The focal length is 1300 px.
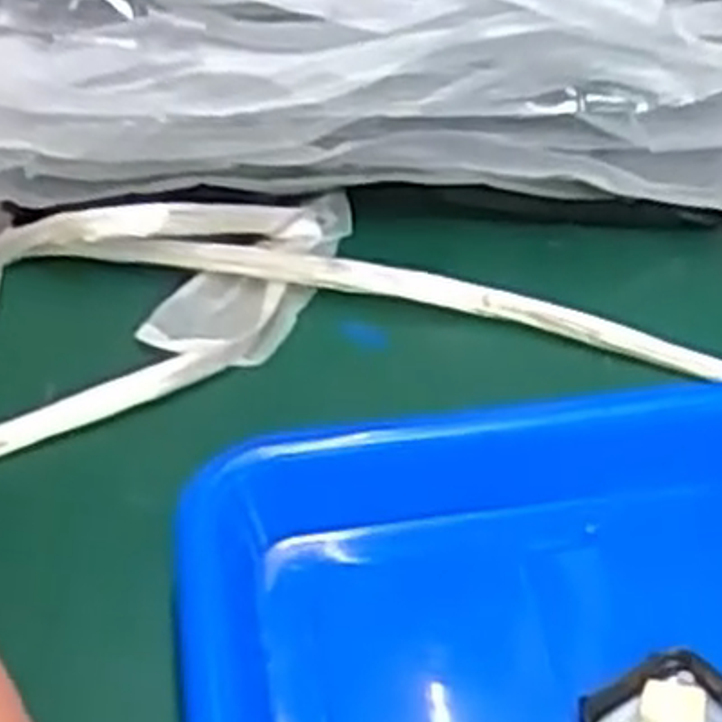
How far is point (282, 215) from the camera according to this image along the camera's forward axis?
1.538ft

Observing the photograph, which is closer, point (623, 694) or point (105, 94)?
point (623, 694)

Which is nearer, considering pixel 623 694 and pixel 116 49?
pixel 623 694

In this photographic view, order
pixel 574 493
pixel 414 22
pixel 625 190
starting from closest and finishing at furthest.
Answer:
pixel 574 493 → pixel 414 22 → pixel 625 190

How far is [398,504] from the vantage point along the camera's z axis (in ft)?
1.229

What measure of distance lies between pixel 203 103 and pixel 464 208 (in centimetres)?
10.5

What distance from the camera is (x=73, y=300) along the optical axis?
1.494 ft

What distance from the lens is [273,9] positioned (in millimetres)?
435

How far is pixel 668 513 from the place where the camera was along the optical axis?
38.6 cm

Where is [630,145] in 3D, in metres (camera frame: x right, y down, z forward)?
(0.096, -0.077, 0.457)

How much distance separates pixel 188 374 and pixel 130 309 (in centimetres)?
4.0

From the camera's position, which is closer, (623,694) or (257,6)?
(623,694)

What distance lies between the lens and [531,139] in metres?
0.457

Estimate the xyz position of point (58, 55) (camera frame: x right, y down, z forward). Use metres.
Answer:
(-0.103, -0.105, 0.444)

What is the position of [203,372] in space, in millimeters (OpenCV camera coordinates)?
(-51, 4, 423)

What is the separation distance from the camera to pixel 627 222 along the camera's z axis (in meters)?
0.479

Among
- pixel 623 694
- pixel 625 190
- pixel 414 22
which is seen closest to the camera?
pixel 623 694

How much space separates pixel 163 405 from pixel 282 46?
0.128 metres

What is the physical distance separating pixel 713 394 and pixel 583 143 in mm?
119

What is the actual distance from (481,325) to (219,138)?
0.112m

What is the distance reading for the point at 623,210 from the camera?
47.6cm

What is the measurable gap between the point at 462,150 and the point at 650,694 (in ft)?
0.693

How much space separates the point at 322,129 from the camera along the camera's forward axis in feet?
1.484
